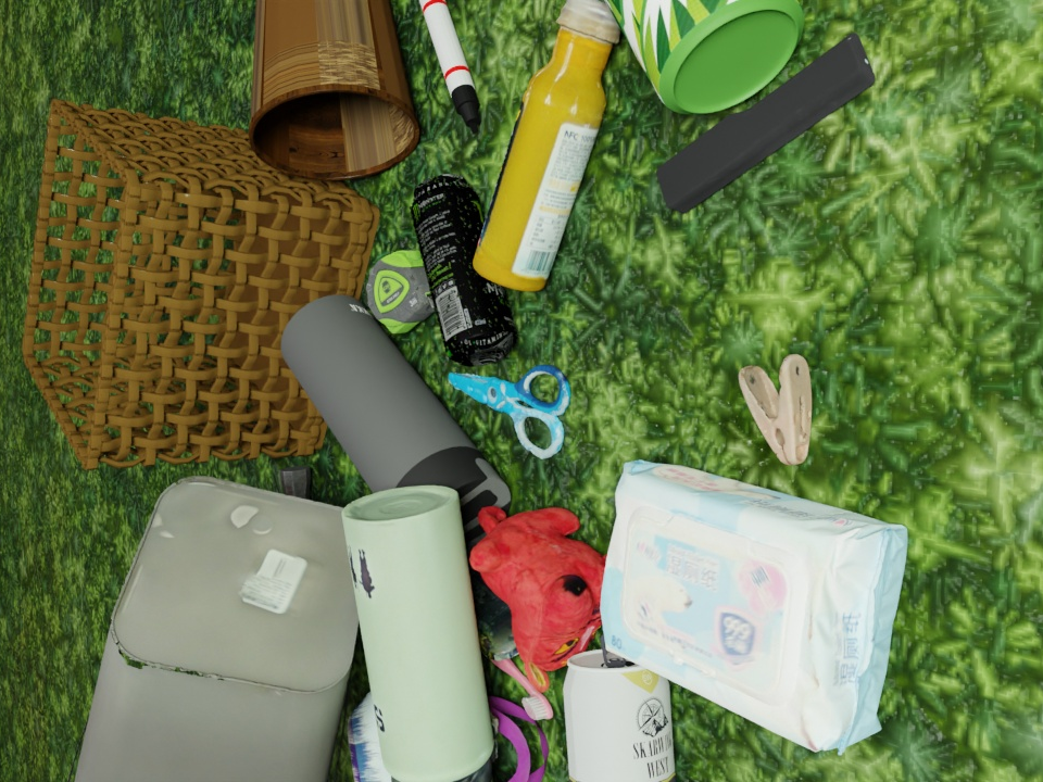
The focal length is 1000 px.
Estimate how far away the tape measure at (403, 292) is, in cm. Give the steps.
Edges: (398, 250), (398, 334)
Physical span across the line of sight ≈ 6.8 cm
Span in the image = 334 − 250 = 84 px
Depth = focal length × physical span / span in the image = 1000 × 6.8 / 84 = 81.0 cm
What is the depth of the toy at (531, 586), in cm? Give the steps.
Edges: (484, 507), (563, 666)
Physical span across the line of sight ≈ 11.8 cm
Span in the image = √((563 − 484)² + (666 − 507)²) = 178 px
Depth = focal length × physical span / span in the image = 1000 × 11.8 / 178 = 66.3 cm
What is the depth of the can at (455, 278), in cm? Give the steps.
Edges: (435, 177), (488, 363)
Physical span across the line of sight ≈ 14.1 cm
Span in the image = √((488 − 435)² + (363 − 177)²) = 193 px
Depth = focal length × physical span / span in the image = 1000 × 14.1 / 193 = 73.1 cm
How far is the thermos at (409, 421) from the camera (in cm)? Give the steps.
Edges: (298, 310), (479, 539)
Physical span across the line of sight ≈ 22.7 cm
Span in the image = √((479 − 298)² + (539 − 310)²) = 292 px
Depth = focal length × physical span / span in the image = 1000 × 22.7 / 292 = 77.7 cm
